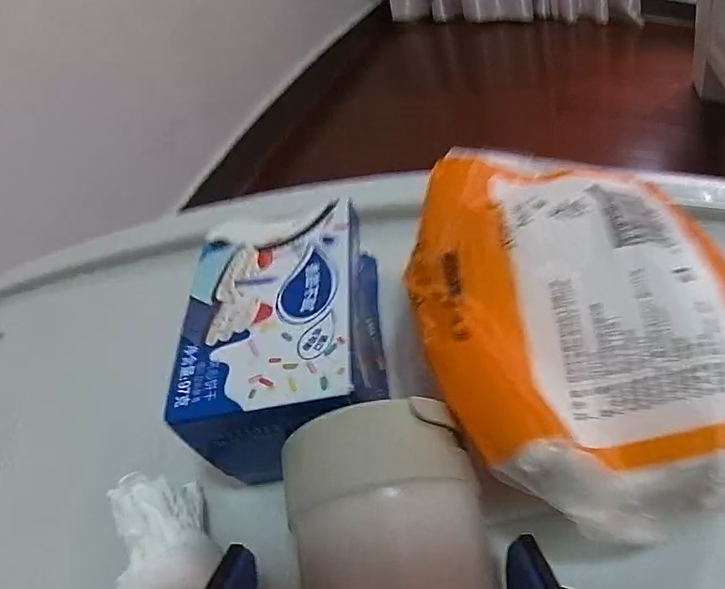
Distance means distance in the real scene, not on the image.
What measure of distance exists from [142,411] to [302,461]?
0.117 meters

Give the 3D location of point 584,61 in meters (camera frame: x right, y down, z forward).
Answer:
(0.565, -0.658, 1.182)

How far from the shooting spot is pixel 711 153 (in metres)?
0.812

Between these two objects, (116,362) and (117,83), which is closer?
(116,362)

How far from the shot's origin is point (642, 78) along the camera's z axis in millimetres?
1069

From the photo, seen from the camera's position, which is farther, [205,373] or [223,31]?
[223,31]

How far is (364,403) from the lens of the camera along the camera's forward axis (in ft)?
0.377

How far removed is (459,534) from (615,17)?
72.02 inches

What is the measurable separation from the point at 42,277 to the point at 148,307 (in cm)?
12.7

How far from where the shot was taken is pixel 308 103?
1.247 meters

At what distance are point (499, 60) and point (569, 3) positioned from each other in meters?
0.445

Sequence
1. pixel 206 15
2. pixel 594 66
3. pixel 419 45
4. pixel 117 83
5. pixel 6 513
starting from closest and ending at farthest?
pixel 6 513 < pixel 117 83 < pixel 206 15 < pixel 594 66 < pixel 419 45

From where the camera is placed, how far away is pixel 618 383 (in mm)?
113

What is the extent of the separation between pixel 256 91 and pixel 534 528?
1124 millimetres

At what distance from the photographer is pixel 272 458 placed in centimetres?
13.8

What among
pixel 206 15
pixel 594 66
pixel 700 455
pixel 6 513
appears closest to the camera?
pixel 700 455

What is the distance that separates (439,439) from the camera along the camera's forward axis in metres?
0.111

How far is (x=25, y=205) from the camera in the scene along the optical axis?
0.592m

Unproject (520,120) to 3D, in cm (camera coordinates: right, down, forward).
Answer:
(31.9, -38.1, 100.3)

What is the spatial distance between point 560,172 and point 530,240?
0.123 feet

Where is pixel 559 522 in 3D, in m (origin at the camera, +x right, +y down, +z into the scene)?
(0.056, 0.062, 0.126)

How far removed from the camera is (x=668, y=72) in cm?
108.1

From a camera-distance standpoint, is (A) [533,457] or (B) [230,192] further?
(B) [230,192]
